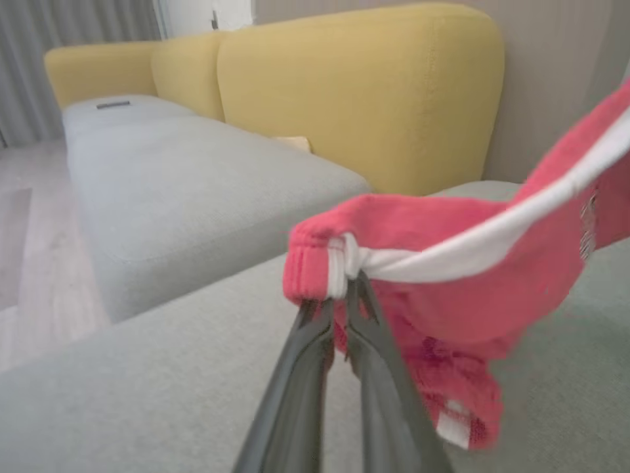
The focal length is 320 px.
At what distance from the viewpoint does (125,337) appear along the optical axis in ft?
1.007

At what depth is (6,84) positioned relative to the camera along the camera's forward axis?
2.617 m

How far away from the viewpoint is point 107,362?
28.1cm

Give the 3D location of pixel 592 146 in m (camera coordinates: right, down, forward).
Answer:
(0.134, -0.044, 0.144)

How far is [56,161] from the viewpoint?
2.251 metres

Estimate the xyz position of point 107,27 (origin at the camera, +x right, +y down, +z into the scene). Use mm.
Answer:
(-1762, -1779, 2844)

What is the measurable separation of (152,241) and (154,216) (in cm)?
6.7

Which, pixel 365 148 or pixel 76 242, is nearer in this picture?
pixel 365 148

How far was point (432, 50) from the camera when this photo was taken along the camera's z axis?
0.610 m

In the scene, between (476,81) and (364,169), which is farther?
(364,169)

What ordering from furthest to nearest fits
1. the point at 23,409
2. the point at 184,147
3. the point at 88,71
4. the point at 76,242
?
the point at 88,71
the point at 76,242
the point at 184,147
the point at 23,409

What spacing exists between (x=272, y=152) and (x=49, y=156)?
2.358m

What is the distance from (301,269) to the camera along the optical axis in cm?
9.4

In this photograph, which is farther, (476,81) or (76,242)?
(76,242)

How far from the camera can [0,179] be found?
2006 millimetres

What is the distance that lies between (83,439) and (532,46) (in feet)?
3.224

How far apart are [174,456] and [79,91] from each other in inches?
108.35

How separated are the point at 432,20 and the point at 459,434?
2.305 ft

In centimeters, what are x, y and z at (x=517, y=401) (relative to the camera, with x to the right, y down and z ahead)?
(14.2, 11.6, 20.8)

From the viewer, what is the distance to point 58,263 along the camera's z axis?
1125mm

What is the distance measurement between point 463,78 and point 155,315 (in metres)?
0.699

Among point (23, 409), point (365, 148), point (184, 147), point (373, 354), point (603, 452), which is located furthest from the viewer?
point (184, 147)

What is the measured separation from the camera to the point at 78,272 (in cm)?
106.7
